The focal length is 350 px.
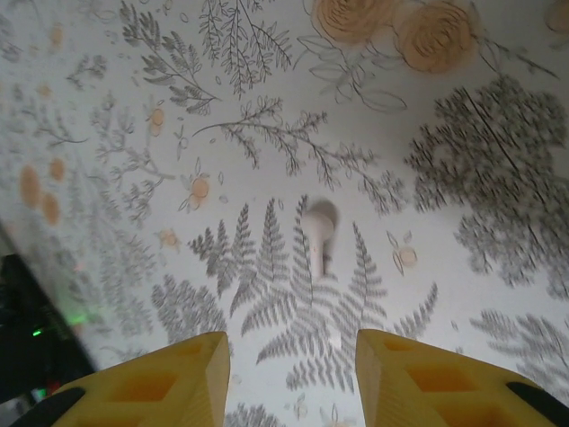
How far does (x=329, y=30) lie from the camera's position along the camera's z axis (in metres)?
0.16

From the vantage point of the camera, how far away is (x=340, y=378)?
0.17 meters

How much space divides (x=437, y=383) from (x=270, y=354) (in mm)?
138

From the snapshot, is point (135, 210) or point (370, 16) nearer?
point (370, 16)

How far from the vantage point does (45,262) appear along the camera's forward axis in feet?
1.07

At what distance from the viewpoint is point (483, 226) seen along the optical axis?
13.5 cm

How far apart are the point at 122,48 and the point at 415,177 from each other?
0.701ft

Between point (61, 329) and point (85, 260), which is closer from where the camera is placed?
point (85, 260)

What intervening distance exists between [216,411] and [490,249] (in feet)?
0.38

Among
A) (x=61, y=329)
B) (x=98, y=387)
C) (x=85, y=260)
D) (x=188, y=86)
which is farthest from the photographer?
(x=61, y=329)

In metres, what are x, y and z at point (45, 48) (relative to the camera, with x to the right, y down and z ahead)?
(-0.199, -0.137, 0.291)

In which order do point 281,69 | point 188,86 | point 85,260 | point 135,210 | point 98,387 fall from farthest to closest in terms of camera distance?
point 85,260
point 135,210
point 188,86
point 281,69
point 98,387

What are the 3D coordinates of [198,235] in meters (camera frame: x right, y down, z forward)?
(-0.053, 0.013, 0.218)

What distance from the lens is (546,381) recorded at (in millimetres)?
129

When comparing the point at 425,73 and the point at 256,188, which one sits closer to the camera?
the point at 425,73

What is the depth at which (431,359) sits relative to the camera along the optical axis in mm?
72

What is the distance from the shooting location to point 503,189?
13.1 cm

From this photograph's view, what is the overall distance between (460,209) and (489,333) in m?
0.05

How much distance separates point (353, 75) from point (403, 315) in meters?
0.11

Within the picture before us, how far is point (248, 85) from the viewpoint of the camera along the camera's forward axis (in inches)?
7.38

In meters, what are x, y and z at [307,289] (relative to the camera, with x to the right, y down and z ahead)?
(0.012, 0.039, 0.180)

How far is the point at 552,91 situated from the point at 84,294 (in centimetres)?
33.4

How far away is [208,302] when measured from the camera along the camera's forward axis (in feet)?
0.72
